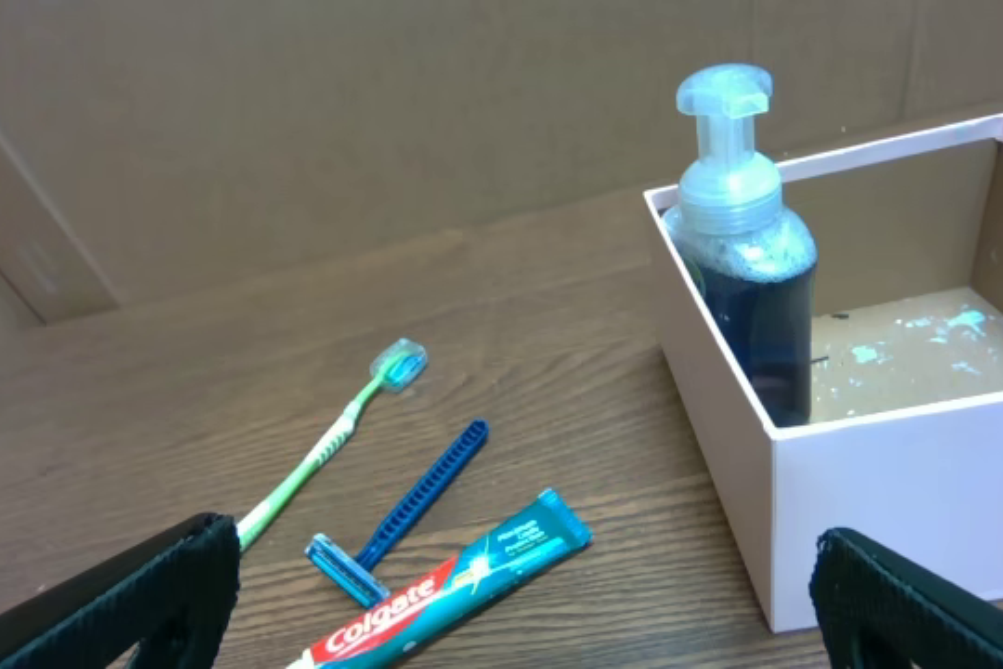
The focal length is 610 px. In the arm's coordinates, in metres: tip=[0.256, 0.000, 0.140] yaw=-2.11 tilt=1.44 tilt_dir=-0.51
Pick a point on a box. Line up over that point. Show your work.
Box: pixel (950, 456)
Where the gripper would land: below the picture
Offset right in the picture ≈ 0.113 m
Offset up in the picture ≈ 0.066 m
Picture right, in the arm's axes = (cos(yaw), sin(yaw)) = (cos(-2.11), sin(-2.11)) = (-0.513, -0.858)
Picture up, in the arm's axes = (-sin(yaw), cos(yaw)) = (0.858, -0.513)
Move = offset right × picture right + offset up × picture up = 0.113 × (-0.513, -0.858) + 0.066 × (0.858, -0.513) = (-0.001, -0.131) m
Target = tip + move = (0.256, 0.000) + (-0.001, -0.131) = (0.255, -0.131) m
Distance to move = √((-0.001)² + (-0.131)²) = 0.131 m
Lined up to begin with (within 0.02 m)? 0.131 ≥ 0.02, so no
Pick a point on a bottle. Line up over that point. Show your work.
Bottle: pixel (742, 240)
Where the gripper would land: below the picture
Offset right in the picture ≈ 0.083 m
Offset up in the picture ≈ 0.166 m
Picture right, in the arm's axes = (cos(yaw), sin(yaw)) = (cos(-2.11), sin(-2.11)) = (-0.513, -0.858)
Picture up, in the arm's axes = (-sin(yaw), cos(yaw)) = (0.858, -0.513)
Move = offset right × picture right + offset up × picture up = 0.083 × (-0.513, -0.858) + 0.166 × (0.858, -0.513) = (0.100, -0.156) m
Target = tip + move = (0.256, 0.000) + (0.100, -0.156) = (0.356, -0.156) m
Distance to move = √(0.100² + (-0.156)²) = 0.185 m
Lined up to begin with (within 0.02 m)? 0.185 ≥ 0.02, so no
